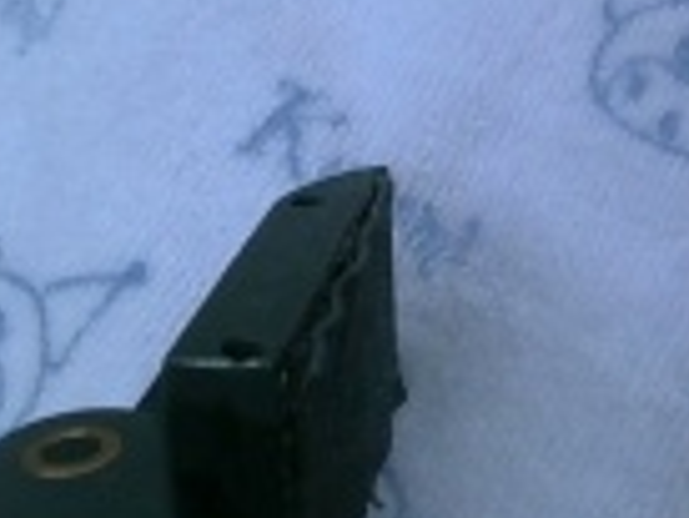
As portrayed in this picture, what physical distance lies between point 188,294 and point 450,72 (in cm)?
3.4

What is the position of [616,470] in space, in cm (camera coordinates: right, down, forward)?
(2.4, 1.9, 9.5)

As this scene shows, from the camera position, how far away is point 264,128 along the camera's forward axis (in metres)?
0.116

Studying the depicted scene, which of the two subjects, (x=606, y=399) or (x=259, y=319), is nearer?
(x=259, y=319)

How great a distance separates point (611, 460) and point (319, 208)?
35 millimetres

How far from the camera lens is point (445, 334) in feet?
0.341

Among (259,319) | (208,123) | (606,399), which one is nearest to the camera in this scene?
(259,319)

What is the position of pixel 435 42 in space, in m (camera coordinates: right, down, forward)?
(0.010, -0.023, 0.116)

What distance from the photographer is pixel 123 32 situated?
0.415 ft

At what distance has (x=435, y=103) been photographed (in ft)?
0.371

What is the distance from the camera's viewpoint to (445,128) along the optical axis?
4.40 inches

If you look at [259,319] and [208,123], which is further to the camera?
[208,123]

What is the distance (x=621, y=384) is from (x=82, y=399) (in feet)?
0.167

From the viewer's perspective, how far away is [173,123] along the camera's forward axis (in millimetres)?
119

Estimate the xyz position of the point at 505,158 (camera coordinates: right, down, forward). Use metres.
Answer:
(0.016, -0.010, 0.109)

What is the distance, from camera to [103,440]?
0.226ft

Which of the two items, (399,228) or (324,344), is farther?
(399,228)

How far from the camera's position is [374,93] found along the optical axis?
115mm

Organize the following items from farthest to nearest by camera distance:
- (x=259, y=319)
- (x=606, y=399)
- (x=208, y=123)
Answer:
(x=208, y=123) → (x=606, y=399) → (x=259, y=319)

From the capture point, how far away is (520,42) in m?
0.113
